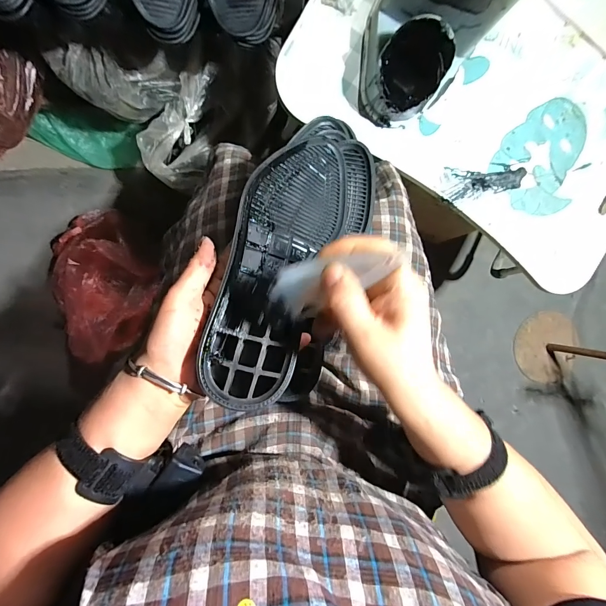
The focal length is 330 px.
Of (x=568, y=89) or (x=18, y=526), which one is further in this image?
(x=568, y=89)

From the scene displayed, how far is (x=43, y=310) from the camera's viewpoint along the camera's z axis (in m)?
0.770

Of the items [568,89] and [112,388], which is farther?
[568,89]

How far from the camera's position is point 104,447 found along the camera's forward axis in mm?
243

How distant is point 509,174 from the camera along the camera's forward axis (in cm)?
49.6

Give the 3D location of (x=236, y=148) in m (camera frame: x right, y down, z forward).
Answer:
(-0.091, -0.211, 0.446)

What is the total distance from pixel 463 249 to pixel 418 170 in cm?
47.7

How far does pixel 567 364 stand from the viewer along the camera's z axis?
0.922 metres

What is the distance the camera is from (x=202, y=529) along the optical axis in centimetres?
20.0

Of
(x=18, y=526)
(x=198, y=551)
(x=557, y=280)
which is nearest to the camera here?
(x=198, y=551)

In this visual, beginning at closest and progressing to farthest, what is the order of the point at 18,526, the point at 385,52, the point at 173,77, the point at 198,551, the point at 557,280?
1. the point at 198,551
2. the point at 18,526
3. the point at 385,52
4. the point at 557,280
5. the point at 173,77

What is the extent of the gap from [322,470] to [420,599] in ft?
0.370

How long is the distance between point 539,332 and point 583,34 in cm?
68.3

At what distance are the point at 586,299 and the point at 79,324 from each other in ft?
4.175

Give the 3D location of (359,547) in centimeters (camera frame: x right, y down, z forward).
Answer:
(3.7, 16.1, 21.5)

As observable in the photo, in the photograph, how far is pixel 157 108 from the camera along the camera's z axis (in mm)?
637

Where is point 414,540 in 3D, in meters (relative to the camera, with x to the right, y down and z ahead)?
(0.077, 0.164, 0.226)

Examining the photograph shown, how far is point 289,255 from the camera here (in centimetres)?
29.2

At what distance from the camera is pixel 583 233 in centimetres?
52.0

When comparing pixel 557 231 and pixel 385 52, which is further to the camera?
pixel 557 231

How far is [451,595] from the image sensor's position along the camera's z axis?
0.197 m

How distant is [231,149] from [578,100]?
1.745 ft

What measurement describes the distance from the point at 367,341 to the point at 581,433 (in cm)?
111.9
